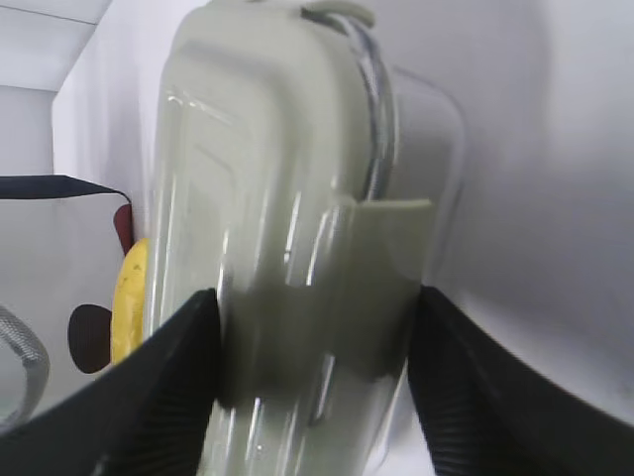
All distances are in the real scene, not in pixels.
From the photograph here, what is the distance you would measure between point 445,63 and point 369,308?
79 mm

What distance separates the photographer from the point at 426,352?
4.06 inches

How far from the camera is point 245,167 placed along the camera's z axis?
0.11 m

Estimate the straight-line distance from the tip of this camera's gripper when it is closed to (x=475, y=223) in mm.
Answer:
52

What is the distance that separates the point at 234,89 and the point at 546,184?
0.252 ft

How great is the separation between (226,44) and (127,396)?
0.08 metres

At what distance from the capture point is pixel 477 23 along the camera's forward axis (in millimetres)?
134

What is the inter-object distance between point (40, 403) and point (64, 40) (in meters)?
0.45

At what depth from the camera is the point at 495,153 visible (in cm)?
12.9

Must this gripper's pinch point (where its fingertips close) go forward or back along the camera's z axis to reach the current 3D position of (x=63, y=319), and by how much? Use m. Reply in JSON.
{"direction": "forward", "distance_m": 0.255}

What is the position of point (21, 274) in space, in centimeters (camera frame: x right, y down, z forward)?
(-22.3, 4.1, 36.7)

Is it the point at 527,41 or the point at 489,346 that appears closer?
the point at 489,346

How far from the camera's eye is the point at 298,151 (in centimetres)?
9.6

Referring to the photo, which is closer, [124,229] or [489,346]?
[489,346]

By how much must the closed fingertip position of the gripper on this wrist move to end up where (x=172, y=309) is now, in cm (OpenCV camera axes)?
(-4.6, 0.4, 3.8)

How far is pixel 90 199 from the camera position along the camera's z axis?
1.374 ft

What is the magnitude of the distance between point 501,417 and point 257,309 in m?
0.06

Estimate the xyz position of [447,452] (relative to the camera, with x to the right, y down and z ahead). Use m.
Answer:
(0.024, 0.044, 0.092)

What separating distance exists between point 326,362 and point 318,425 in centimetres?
1.8

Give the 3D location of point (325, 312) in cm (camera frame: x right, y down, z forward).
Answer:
(0.1, 1.9, 10.1)

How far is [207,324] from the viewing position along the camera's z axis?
0.335 feet

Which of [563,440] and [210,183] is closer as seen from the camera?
[563,440]

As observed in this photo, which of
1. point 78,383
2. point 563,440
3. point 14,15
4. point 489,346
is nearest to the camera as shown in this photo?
point 563,440

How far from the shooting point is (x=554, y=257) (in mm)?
116

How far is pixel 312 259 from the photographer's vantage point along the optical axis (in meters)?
0.10

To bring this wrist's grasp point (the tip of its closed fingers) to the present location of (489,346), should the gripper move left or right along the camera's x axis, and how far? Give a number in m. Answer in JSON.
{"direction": "right", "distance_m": 0.032}

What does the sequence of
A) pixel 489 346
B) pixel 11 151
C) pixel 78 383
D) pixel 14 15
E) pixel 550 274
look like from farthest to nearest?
pixel 11 151 > pixel 14 15 > pixel 78 383 > pixel 550 274 > pixel 489 346
